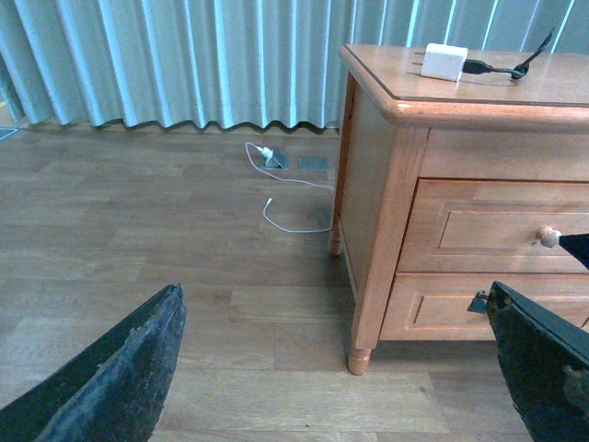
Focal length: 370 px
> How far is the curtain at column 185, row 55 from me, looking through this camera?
1530 millimeters
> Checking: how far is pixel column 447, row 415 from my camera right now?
617 millimeters
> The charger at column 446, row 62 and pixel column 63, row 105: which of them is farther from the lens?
pixel column 63, row 105
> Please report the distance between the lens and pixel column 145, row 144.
1565 millimeters
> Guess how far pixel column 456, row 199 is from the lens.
457 millimeters
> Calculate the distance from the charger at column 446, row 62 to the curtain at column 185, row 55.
1363 millimeters
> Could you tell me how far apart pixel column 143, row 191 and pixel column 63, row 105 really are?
812 millimeters
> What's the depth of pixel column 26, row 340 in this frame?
726 millimeters
